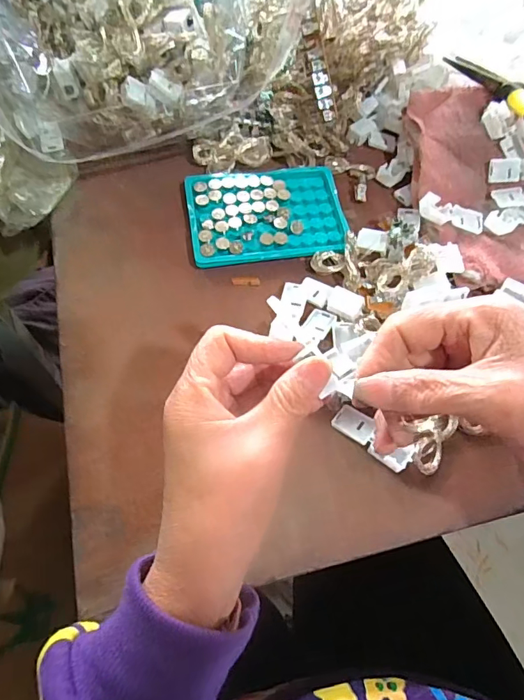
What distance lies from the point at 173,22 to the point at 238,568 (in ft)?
1.387

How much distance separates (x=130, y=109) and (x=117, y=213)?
0.280 ft

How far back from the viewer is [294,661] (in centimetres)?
47.4

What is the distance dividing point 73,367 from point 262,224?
189 millimetres

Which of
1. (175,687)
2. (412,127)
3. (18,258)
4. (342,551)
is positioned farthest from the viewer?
(18,258)

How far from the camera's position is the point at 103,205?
0.415 m

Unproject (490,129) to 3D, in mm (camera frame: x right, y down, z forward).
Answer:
(202, -195, 418)

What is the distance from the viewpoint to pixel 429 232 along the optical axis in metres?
0.408

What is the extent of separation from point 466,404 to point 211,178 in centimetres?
31.1

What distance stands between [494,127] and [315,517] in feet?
1.199

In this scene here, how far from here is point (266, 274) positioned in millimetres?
387

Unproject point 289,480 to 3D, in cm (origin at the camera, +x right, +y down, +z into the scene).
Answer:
(1.8, 8.5, 31.1)

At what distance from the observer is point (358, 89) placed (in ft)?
1.378

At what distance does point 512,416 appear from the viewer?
0.596 ft

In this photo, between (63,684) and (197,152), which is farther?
(197,152)

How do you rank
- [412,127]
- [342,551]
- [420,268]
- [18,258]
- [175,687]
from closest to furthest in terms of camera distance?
1. [175,687]
2. [342,551]
3. [420,268]
4. [412,127]
5. [18,258]

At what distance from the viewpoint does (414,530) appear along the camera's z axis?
1.001 ft

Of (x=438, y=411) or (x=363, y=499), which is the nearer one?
(x=438, y=411)

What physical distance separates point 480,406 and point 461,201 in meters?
0.286

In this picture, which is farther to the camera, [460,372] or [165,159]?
[165,159]

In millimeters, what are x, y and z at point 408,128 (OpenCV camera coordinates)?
(134, -202, 432)

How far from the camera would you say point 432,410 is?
0.198 metres

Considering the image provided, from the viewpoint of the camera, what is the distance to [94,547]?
28.7 centimetres
